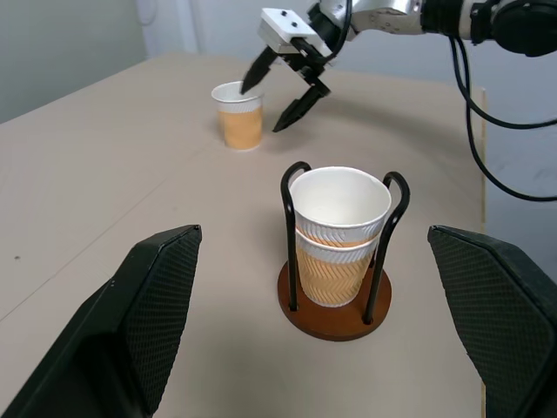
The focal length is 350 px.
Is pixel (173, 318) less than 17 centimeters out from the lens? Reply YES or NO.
YES

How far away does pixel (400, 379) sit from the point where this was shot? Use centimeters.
Its depth is about 25.8 centimeters.

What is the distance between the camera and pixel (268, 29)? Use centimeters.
Looks like 37.1 centimeters.

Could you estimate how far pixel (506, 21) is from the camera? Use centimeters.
Approximately 31.9 centimeters.

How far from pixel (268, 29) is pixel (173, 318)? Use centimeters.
Somewhere around 36.8 centimeters.

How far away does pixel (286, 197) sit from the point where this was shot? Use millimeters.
The camera is 244 millimeters from pixel (286, 197).

